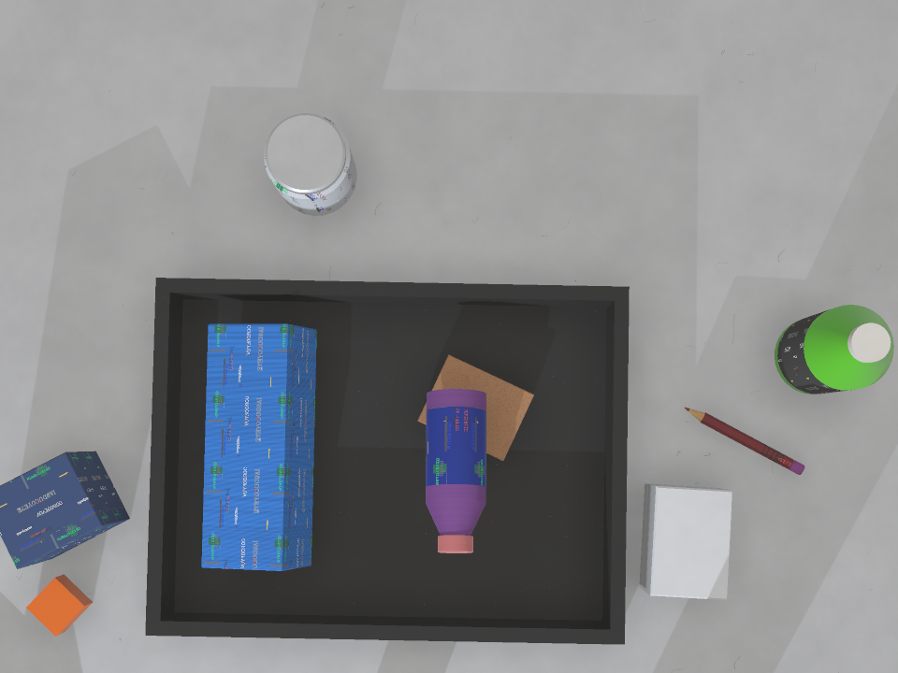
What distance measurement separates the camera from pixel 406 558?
1514 millimetres

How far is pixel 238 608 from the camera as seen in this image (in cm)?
151.1

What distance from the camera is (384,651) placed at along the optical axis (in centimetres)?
151.2

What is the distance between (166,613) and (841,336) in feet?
1.995

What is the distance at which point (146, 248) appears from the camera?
1.533 m

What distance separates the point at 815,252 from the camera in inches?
60.37

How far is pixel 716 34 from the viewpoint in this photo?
60.84 inches

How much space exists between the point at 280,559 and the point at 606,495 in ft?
0.945

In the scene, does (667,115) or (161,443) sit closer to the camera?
(161,443)

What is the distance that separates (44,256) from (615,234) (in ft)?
1.666

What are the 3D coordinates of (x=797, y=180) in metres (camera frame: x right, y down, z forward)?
(0.311, -0.139, 1.537)

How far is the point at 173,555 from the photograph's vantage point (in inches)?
59.12

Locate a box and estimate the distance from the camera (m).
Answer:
[259,447], 1.441 m

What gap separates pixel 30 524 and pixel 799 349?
64.3 centimetres

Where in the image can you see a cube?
(59, 605)

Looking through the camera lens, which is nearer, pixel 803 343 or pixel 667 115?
pixel 803 343

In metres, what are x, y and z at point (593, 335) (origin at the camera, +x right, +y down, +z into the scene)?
(0.128, -0.001, 1.526)

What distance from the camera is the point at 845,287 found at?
5.025 ft
